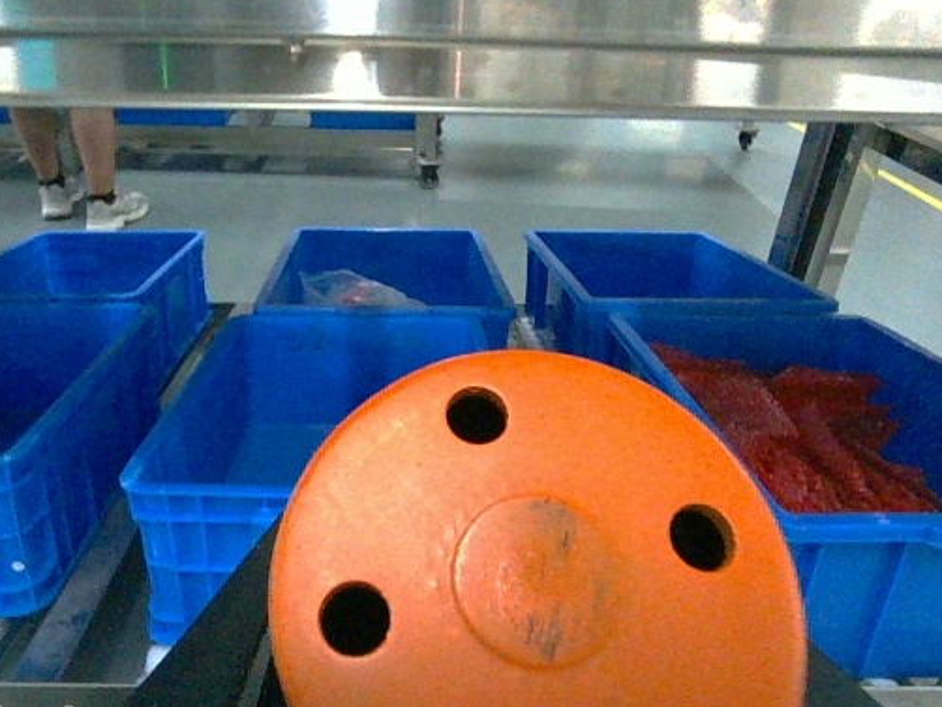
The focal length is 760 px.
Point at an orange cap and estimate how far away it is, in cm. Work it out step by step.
Pixel: (535, 591)
Edges: (273, 570), (792, 570)
Size in the image = 792 - 273 = 519 px
True size ≈ 4.6 cm
Depth = focal length · true size / size in the image = 760 · 4.6 / 519 = 6.7 cm
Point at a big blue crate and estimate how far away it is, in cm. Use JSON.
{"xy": [890, 582], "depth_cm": 59.9}
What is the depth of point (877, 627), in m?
0.619
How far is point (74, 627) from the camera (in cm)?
65.2
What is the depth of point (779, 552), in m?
0.066
